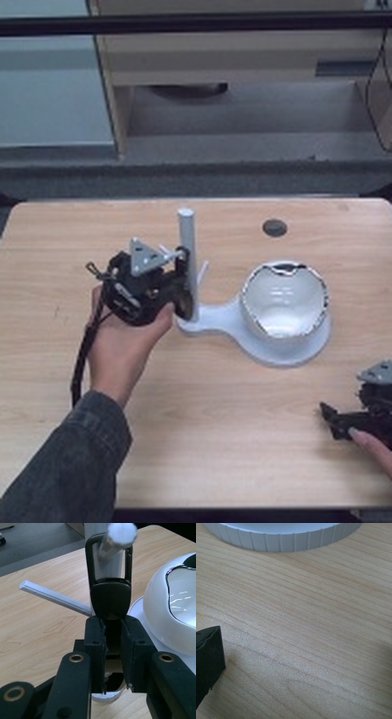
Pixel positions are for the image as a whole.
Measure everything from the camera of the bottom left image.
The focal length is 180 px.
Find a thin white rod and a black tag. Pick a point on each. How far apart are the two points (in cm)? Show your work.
Thin white rod: at (54, 597), depth ≈ 11.7 cm
Black tag: at (110, 597), depth ≈ 10.6 cm
Offset across the image ≈ 3.6 cm
Depth offset = 11.7 − 10.6 = 1.1 cm
Total distance = √(offset across the image² + depth offset²) = √(3.6² + 1.1²) = 3.8 cm
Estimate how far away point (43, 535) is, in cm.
174.8
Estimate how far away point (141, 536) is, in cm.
49.0
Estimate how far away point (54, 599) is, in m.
0.117
